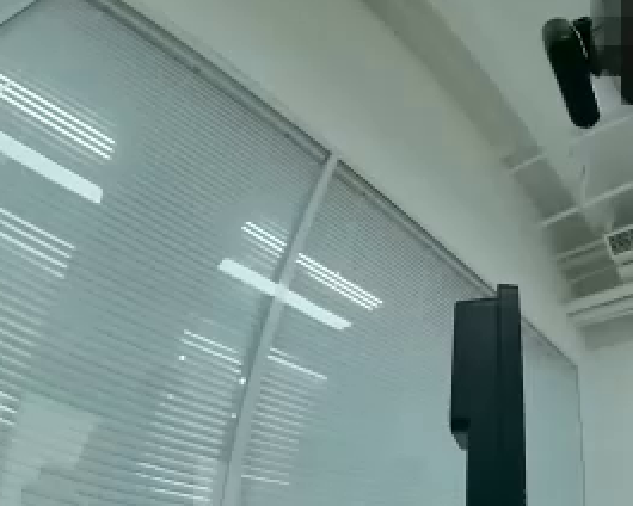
the spot at <383, 261> or the spot at <452, 106> nearer camera - The spot at <383, 261>.
front-most of the spot at <404, 173>, the spot at <388, 416> - The spot at <388, 416>.
viewer distance to the spot at <529, 60> - 1.74 metres.
the spot at <414, 189> depth - 1.60 metres.
true distance the spot at <452, 106> to the spot at <383, 261> - 1.36 metres.
the spot at <228, 354> z-depth - 0.94 metres.
the spot at <529, 60> to the spot at <404, 173> dist - 1.01 metres.
